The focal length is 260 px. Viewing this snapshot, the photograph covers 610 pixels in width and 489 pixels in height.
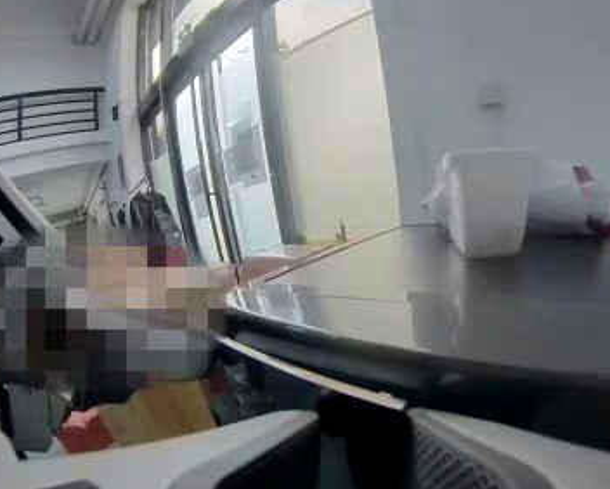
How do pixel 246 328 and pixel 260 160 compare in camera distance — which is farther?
pixel 260 160

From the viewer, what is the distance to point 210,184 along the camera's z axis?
2.438 m

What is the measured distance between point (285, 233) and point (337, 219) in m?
0.462

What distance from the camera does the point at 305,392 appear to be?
0.102 metres

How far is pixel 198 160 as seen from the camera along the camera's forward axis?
250.1cm

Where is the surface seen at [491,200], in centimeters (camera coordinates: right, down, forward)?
(14.9, -4.1, 17.9)

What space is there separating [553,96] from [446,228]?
2.522 feet

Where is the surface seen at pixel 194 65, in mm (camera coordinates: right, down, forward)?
(-1118, -1755, 2336)

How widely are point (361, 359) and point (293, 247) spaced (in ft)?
4.990

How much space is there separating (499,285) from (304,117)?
1.733 metres

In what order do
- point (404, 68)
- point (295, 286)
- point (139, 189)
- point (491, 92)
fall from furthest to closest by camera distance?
1. point (139, 189)
2. point (404, 68)
3. point (491, 92)
4. point (295, 286)

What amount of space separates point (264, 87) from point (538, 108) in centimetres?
169.3

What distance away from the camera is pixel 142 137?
3.492 m

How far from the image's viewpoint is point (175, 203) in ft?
9.581

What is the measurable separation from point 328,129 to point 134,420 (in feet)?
5.179

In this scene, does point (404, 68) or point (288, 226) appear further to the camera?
point (288, 226)

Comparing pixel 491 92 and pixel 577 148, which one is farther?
pixel 491 92

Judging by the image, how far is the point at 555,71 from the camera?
529 millimetres

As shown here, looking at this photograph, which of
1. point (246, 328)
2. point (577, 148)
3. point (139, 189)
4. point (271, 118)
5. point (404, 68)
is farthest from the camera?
point (139, 189)

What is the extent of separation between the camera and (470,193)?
0.612 feet

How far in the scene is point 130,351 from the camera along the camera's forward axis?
131 millimetres

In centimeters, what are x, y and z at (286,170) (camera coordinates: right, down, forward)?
(-13.2, -51.2, 183.2)

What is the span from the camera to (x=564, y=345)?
66mm
